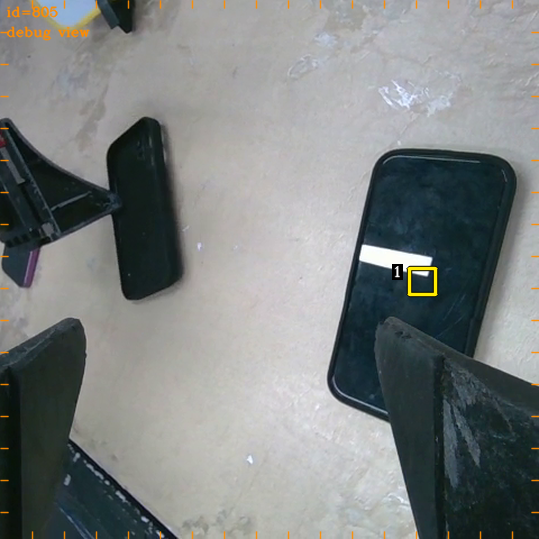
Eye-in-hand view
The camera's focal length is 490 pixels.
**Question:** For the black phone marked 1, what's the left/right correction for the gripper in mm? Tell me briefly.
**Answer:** Probably 103mm right.

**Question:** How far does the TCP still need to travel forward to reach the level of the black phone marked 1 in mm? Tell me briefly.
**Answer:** 81mm forward.

